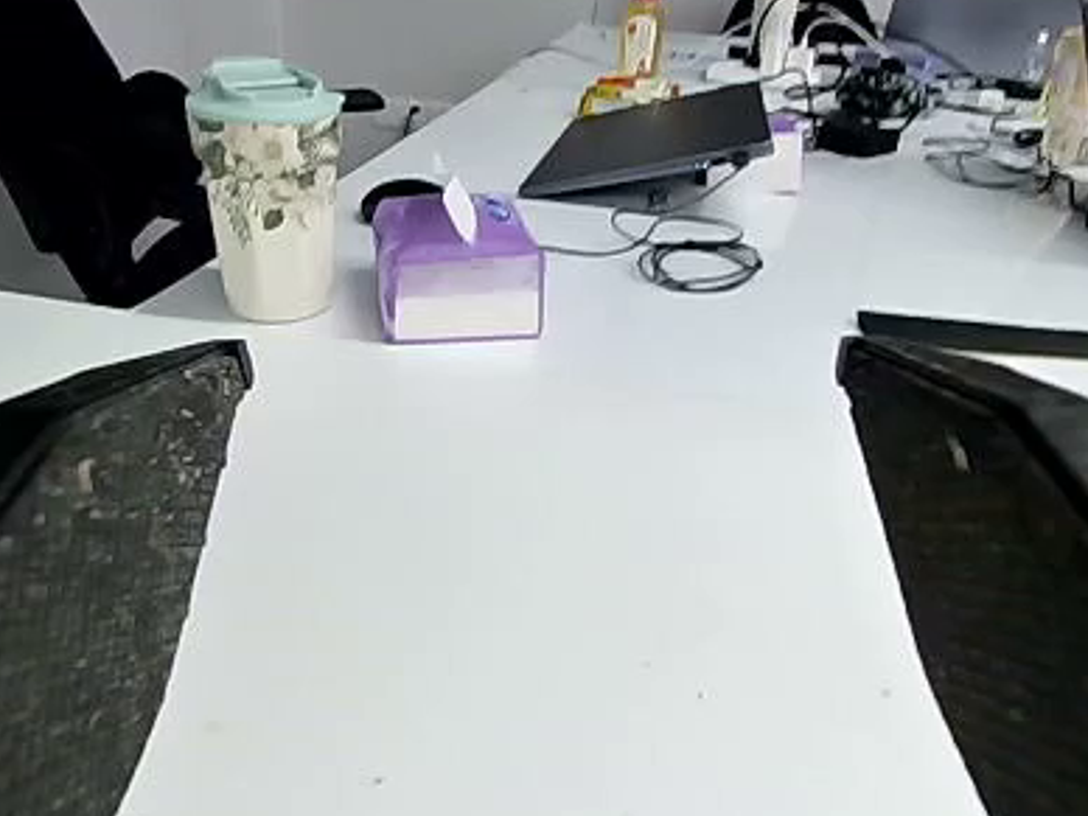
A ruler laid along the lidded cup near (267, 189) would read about 15.9 cm.
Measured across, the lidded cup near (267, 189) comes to 7.2 cm.
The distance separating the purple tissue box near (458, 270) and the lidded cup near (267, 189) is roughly 12.1 cm.
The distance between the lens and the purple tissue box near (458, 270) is 51.4 cm.
